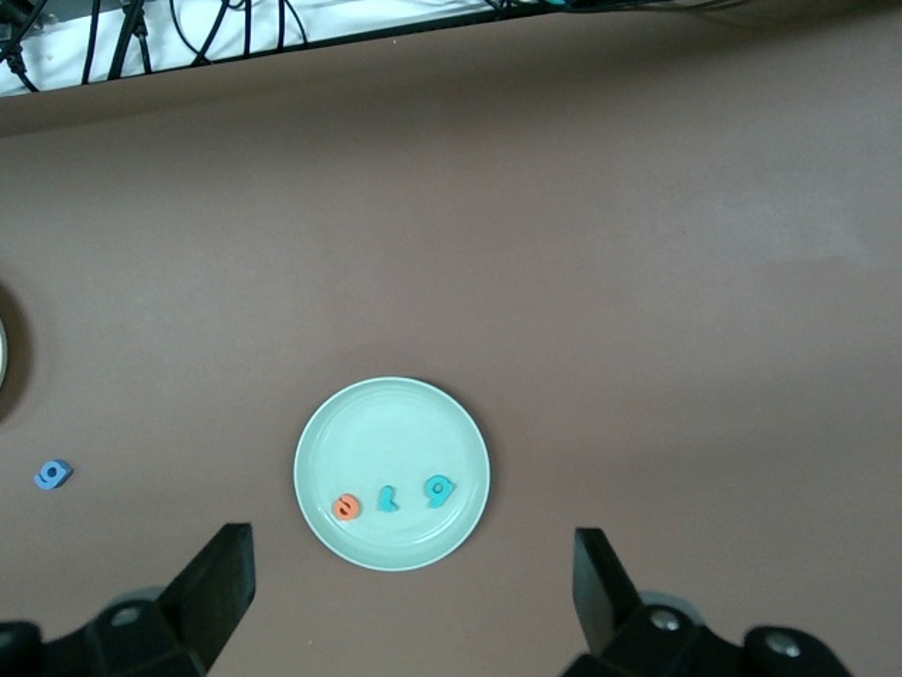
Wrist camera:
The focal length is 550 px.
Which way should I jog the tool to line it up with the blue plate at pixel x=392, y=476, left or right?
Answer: left
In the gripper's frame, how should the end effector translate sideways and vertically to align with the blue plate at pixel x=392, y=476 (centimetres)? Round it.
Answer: left 5, down 13
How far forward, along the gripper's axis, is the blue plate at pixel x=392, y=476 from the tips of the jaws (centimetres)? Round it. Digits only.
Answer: 40
